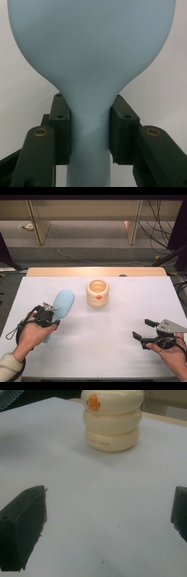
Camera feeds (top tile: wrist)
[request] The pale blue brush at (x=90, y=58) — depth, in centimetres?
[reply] 7.2 centimetres from the camera.
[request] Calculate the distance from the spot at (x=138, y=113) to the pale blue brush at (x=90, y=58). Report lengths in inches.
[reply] Roughly 4.6 inches.
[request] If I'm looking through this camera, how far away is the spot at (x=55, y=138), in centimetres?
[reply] Roughly 7.5 centimetres from the viewpoint.
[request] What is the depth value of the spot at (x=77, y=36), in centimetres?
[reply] Around 6.8 centimetres.
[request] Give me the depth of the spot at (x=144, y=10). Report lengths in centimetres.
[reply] I'd say 6.8 centimetres.
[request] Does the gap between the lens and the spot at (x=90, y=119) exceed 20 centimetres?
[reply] No.
